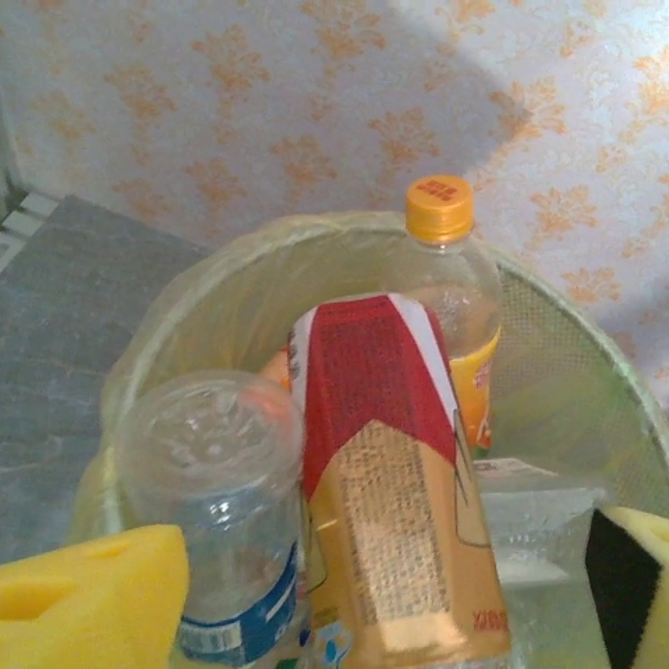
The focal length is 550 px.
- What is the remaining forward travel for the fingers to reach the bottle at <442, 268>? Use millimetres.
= 176
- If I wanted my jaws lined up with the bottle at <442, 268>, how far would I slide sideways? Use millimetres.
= right by 26
